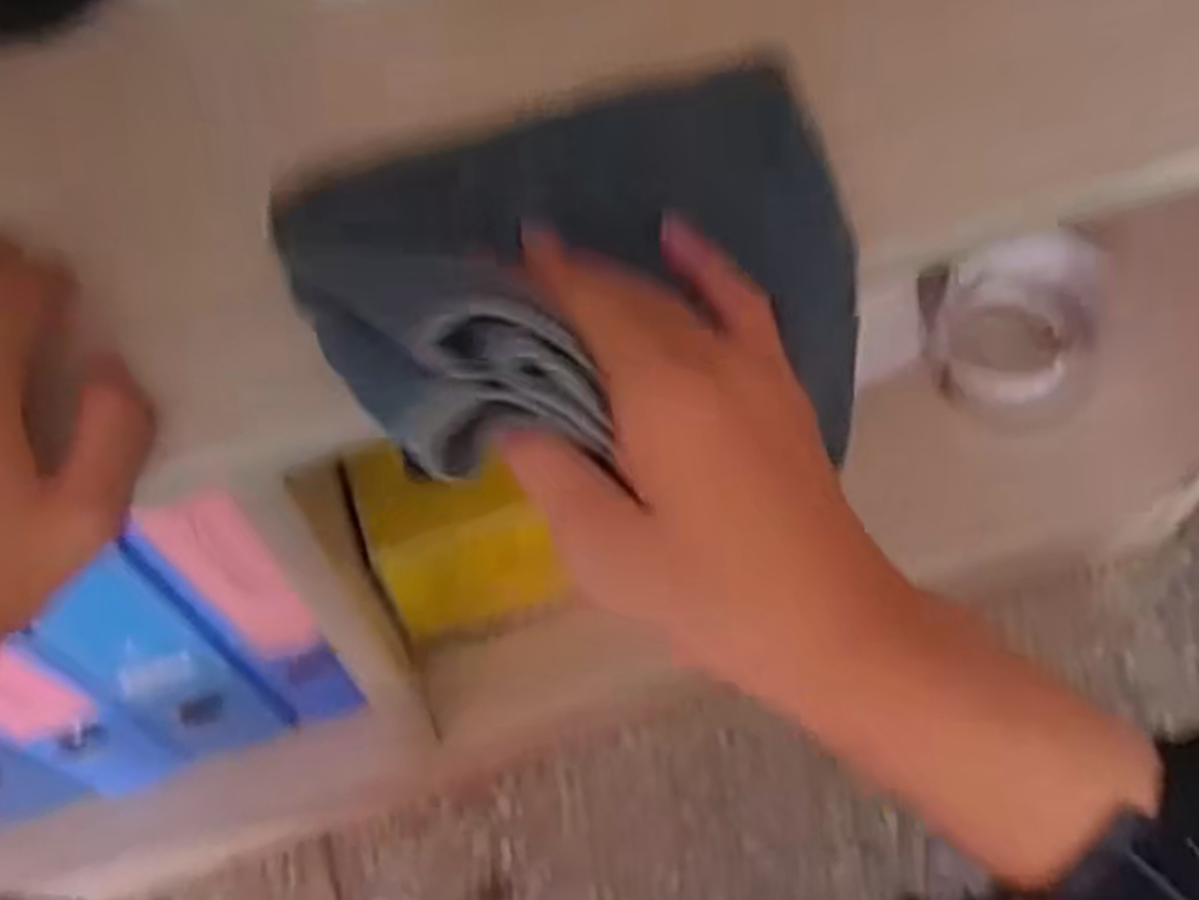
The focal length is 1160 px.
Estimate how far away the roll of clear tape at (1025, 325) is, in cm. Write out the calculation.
Edge pixels: (1022, 235), (1022, 423)
Actual size: about 12.7 cm
Size in the image = 423 - 235 = 188 px
Distance from the camera = focal length * actual size / size in the image = 1160 * 12.7 / 188 = 78.4 cm
